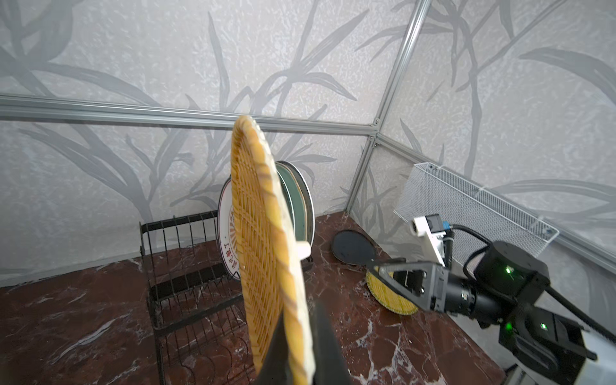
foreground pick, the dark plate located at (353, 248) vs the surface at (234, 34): The surface at (234, 34)
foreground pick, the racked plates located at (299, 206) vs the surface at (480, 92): The racked plates located at (299, 206)
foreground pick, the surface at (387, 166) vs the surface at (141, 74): The surface at (141, 74)
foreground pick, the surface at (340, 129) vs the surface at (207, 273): The surface at (207, 273)
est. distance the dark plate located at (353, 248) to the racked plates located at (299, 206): 548mm
